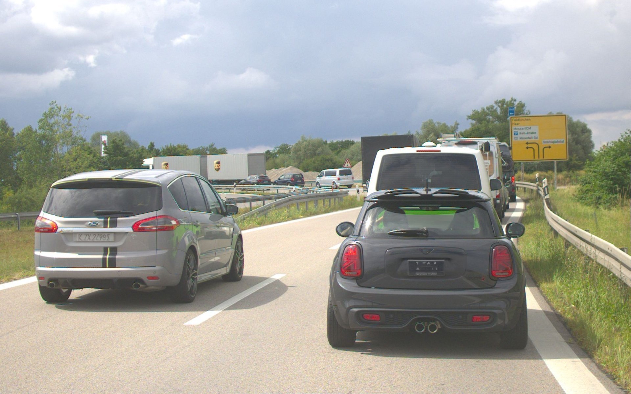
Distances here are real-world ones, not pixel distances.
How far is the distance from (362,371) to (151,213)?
4171 mm

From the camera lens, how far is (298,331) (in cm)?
1120

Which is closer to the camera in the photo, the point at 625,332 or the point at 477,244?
the point at 477,244

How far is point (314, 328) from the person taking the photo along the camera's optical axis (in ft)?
37.3

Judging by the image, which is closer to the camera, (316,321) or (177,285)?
(316,321)

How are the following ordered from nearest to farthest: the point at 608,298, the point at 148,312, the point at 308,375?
the point at 308,375 → the point at 608,298 → the point at 148,312

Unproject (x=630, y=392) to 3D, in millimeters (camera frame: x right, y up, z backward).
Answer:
(2234, -1397, -7928)

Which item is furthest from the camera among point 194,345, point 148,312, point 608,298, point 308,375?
point 148,312

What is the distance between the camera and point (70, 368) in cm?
898

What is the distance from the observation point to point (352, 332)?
9468 mm

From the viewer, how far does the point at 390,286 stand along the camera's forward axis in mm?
9421

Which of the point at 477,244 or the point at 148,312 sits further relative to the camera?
the point at 148,312

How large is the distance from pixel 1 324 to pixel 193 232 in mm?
2565

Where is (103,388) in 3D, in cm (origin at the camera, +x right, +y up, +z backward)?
(-149, -138, -800)

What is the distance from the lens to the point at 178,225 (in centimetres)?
1287

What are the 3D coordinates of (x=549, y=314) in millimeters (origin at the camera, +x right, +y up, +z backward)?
(2609, -1339, -12464)

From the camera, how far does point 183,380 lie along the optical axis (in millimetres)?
8451

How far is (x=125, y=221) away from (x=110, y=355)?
9.20 feet

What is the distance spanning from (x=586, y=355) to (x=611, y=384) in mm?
1325

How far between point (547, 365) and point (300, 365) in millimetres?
2000

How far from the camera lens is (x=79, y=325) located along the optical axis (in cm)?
1168

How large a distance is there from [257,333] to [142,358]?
1815 millimetres

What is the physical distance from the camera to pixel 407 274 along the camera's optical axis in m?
9.38
